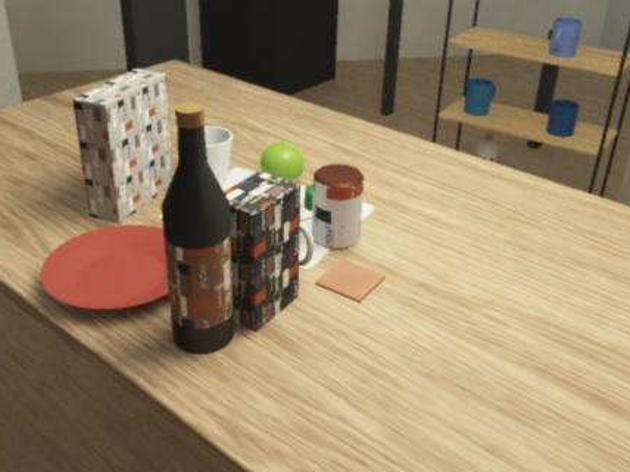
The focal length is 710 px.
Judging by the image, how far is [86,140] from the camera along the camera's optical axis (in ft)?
3.44

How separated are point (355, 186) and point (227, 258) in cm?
27.2

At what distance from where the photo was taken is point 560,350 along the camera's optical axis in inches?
34.71

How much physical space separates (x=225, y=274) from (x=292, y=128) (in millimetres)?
698

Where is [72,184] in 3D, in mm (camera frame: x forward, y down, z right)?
(1217, -90, -423)

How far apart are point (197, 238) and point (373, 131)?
0.76 m

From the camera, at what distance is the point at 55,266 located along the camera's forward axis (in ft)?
3.18

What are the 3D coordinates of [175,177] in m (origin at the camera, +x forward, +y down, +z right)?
(0.756, -0.064, -0.150)

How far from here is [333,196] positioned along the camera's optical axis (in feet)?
3.31

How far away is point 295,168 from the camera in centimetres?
119.4

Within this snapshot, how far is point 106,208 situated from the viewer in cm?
109.9

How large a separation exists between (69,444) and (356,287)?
107.5 centimetres

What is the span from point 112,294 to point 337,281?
1.004 ft

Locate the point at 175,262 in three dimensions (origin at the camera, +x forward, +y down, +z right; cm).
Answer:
(78.9, 3.0, -15.6)

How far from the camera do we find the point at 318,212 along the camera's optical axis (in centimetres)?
103.5

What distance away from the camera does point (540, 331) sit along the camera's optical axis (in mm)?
912

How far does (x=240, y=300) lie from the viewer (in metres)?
0.88
